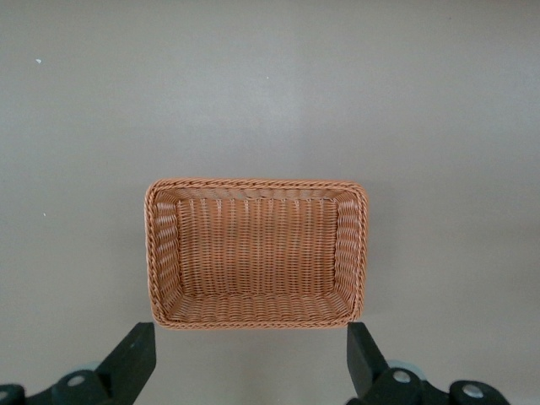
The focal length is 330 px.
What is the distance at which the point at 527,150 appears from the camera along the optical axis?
1.881 ft

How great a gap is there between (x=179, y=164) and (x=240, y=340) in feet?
1.073

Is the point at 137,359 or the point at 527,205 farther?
the point at 527,205

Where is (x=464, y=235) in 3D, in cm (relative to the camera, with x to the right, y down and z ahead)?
(34.9, 5.4, 59.0)

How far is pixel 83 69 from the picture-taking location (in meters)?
0.512

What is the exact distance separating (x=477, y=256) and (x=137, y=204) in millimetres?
614

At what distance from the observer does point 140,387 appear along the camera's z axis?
136 mm

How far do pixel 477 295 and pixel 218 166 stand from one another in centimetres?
53.2

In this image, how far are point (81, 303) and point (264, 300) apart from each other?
0.321 m

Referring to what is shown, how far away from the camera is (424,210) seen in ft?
1.900

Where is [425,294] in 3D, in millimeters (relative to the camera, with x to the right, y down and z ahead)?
(283, 164, 602)

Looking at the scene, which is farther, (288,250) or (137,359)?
(288,250)

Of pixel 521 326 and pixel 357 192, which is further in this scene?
pixel 521 326

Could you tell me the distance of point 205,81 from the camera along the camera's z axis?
0.525 meters

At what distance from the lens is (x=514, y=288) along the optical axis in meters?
0.610

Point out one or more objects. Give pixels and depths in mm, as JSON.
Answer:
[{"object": "brown basket", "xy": [257, 186], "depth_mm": 494}]

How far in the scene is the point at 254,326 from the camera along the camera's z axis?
518 mm

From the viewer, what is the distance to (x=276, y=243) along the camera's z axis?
567mm
